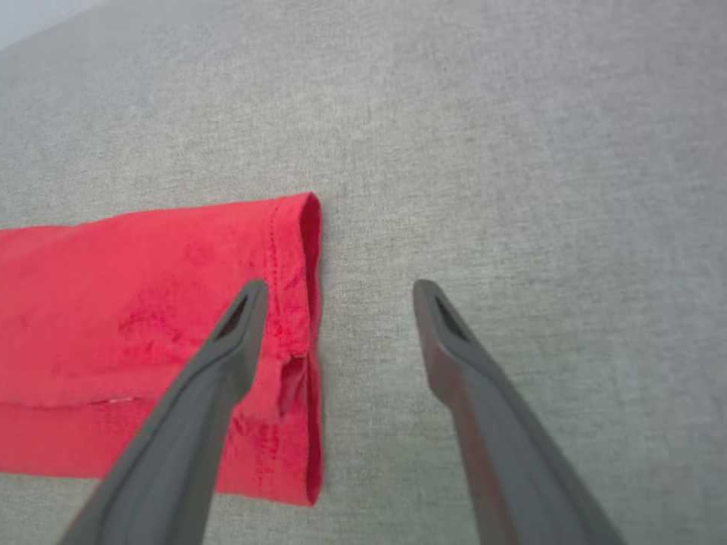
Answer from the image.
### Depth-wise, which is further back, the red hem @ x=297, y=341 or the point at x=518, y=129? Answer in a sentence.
Between the red hem @ x=297, y=341 and the point at x=518, y=129, the one lying at greater depth is the point at x=518, y=129.

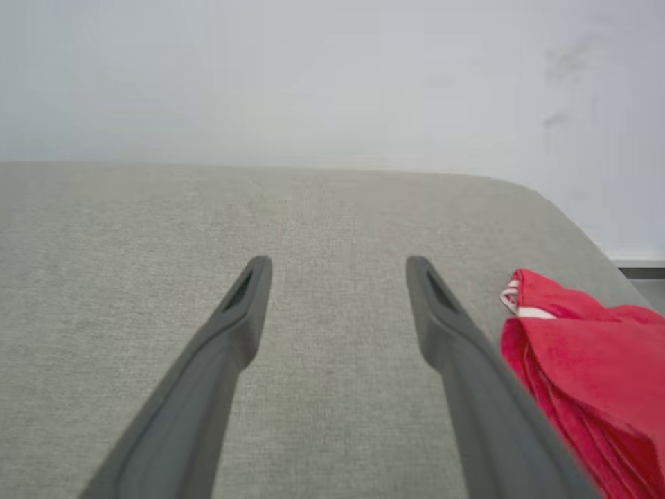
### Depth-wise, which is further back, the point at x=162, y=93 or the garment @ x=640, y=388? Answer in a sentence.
Between the point at x=162, y=93 and the garment @ x=640, y=388, the one lying at greater depth is the point at x=162, y=93.

